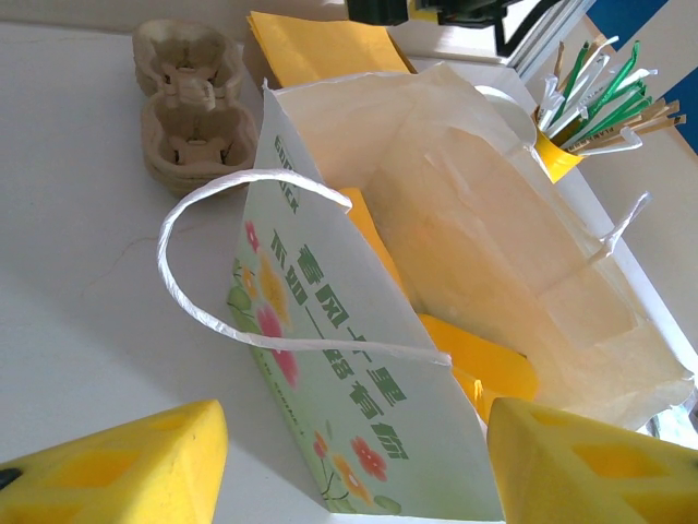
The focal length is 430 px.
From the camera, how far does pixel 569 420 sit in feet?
0.255

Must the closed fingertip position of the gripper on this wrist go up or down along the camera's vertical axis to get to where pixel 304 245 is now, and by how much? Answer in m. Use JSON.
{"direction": "up", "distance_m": 0.043}

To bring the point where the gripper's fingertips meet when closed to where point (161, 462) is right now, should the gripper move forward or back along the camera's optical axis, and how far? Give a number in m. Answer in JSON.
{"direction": "back", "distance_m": 0.027}

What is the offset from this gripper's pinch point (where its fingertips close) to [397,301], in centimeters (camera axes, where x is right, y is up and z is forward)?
(1.7, 1.9, 7.1)

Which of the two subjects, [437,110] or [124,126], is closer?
[437,110]

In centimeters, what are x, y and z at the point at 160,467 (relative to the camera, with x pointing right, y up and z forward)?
(-2.9, -3.2, 6.5)

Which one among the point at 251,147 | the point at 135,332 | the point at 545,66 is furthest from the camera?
the point at 545,66

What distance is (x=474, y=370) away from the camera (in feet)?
0.936

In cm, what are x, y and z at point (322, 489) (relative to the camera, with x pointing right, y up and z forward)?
(-2.3, -18.8, 35.1)

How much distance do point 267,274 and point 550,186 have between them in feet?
0.568

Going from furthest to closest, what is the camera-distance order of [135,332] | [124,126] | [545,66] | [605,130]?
[545,66] > [605,130] > [124,126] > [135,332]

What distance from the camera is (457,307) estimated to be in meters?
0.323

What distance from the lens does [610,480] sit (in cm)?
6.0

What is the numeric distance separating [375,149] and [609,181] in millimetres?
629

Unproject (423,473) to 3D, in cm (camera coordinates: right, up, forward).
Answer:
(3.4, -9.7, 19.6)

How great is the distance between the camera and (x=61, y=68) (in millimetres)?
471

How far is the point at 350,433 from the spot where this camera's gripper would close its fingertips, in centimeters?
17.2

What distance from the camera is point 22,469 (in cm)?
6.4

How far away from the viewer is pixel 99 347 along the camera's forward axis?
13.93 inches

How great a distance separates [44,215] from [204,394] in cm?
22.1

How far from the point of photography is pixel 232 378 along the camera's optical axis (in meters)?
0.379

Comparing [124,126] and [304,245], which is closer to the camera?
[304,245]

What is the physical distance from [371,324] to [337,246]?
0.037 m

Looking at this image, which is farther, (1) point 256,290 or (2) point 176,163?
(2) point 176,163

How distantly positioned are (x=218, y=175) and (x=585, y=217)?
57.5 cm

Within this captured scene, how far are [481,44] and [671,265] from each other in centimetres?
50.4

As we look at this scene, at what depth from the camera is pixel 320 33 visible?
56.8cm
